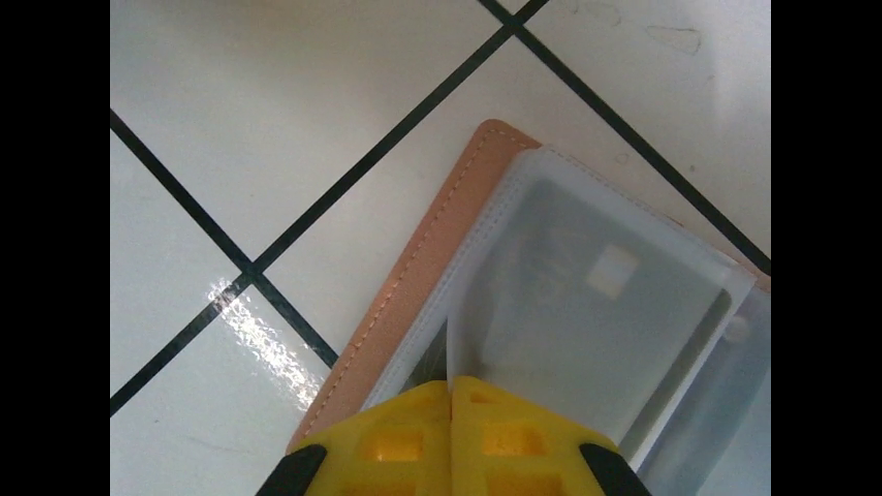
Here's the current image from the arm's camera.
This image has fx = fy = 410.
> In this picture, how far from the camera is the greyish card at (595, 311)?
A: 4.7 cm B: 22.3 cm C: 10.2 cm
C
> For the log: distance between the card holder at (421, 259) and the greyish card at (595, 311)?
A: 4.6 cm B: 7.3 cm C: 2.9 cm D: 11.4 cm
A
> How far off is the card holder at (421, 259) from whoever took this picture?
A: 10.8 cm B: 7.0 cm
A
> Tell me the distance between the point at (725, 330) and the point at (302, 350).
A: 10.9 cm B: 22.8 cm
A
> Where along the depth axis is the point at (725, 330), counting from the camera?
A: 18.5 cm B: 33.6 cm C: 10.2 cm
C
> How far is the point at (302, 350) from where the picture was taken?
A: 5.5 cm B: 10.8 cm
B
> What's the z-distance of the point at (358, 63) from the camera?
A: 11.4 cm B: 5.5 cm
A
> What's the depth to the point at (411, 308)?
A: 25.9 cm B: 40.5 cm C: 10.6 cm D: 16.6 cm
C
